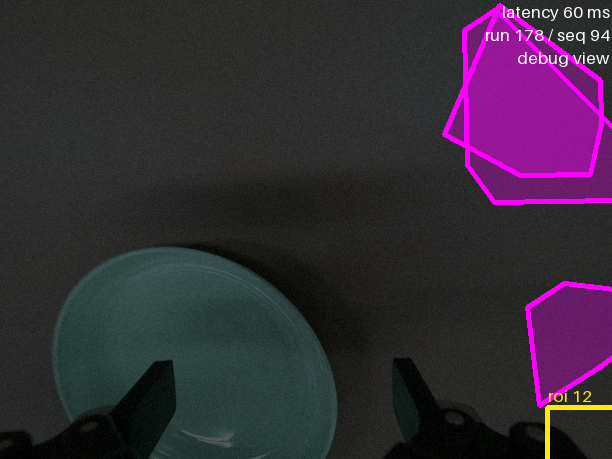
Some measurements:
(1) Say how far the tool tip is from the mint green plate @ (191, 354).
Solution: The fingertips are 12.1 cm from the mint green plate @ (191, 354).
